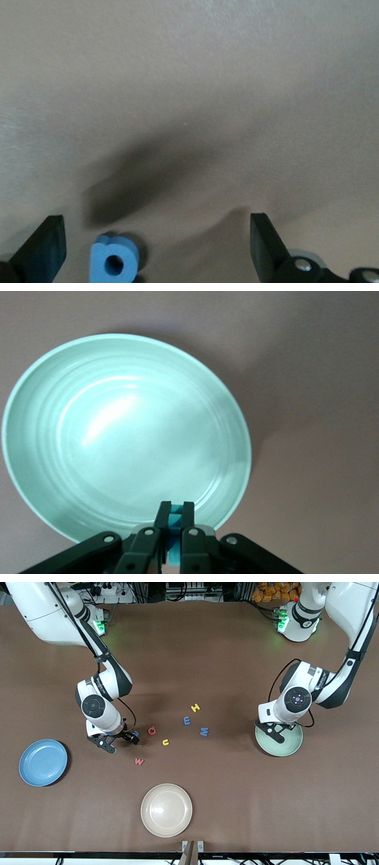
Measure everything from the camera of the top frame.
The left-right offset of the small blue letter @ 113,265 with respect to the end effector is 2.3 centimetres left.
